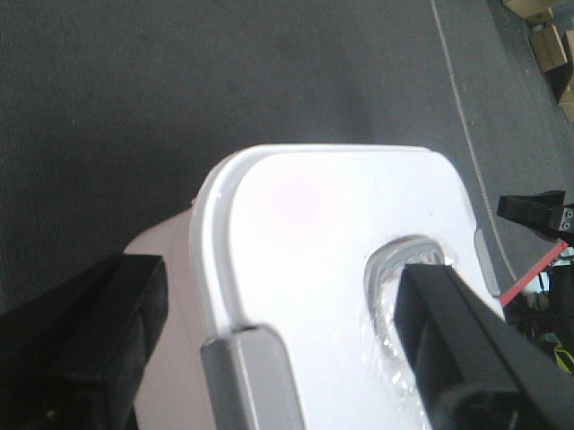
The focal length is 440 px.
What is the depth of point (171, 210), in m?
0.371
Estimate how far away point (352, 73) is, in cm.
66.7
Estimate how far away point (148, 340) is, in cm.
10.5
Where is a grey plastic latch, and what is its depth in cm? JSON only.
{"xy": [246, 365], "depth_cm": 18.2}
